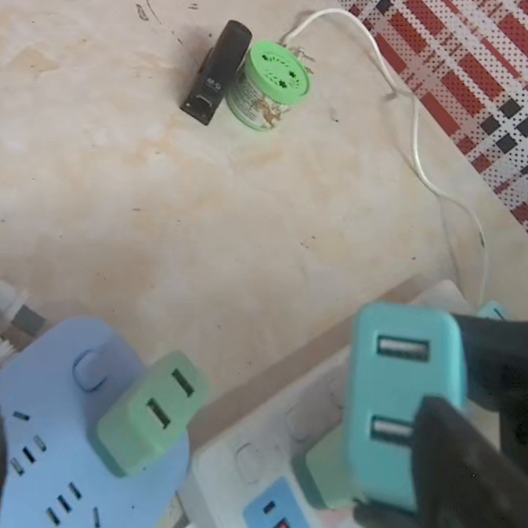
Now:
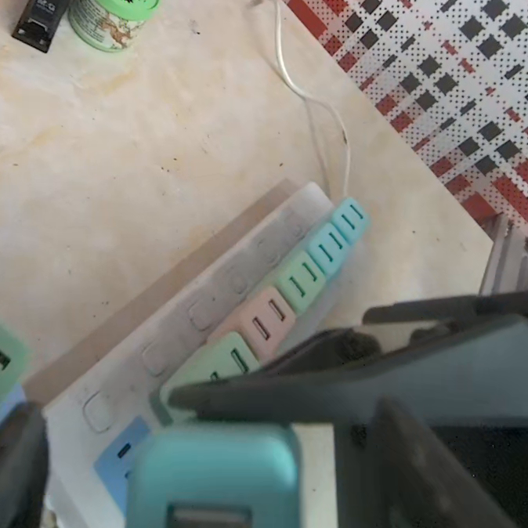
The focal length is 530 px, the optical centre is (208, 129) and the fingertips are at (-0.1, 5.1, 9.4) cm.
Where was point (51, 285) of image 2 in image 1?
[203, 336]
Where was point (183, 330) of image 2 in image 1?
[324, 404]
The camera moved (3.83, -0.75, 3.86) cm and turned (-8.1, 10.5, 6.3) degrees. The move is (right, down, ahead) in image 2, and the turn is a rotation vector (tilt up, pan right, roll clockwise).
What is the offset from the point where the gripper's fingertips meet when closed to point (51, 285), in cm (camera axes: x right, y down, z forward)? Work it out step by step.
Match in image 1: (203, 336)
Lens distortion: small
Without the rotation = (203, 336) rotated by (8.1, -10.5, -6.3) degrees = (125, 261)
Disparity in x = 125 - 51 = 74 px
Pixels from centre = 125 - 208 = -83 px
Depth = (focal length * move right - pixels from centre * move ahead) / disparity = (530 * 3.83 - (-83) * 3.86) / 74 = (2029.9 - (-320.38)) / 74 = 2350.28 / 74 = 31.8 cm
Right of the camera ~ -9.5 cm
Down from the camera ~ 8.8 cm
From the fingertips = (right, down, depth) - fingertips = (-9.5, 8.8, 31.8) - (-0.1, 5.1, 9.4) = (-9.4, 3.7, 22.4) cm
If I closed now, would that point be between the fingertips? no
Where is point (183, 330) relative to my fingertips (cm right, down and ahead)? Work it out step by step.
Match in image 1: (324, 404)
Lens distortion: small
Without the rotation = (324, 404) rotated by (8.1, -10.5, -6.3) degrees = (244, 301)
Disparity in x = 244 - 183 = 61 px
Pixels from centre = 244 - 208 = 36 px
Depth = (focal length * move right - pixels from centre * move ahead) / disparity = (530 * 3.83 - 36 * 3.86) / 61 = (2029.9 - 138.96) / 61 = 1890.94 / 61 = 31.0 cm
Right of the camera ~ -1.5 cm
Down from the camera ~ 11.1 cm
From the fingertips = (right, down, depth) - fingertips = (-1.5, 11.1, 31.0) - (-0.1, 5.1, 9.4) = (-1.4, 6.0, 21.6) cm
If I closed now, would that point be between the fingertips? no
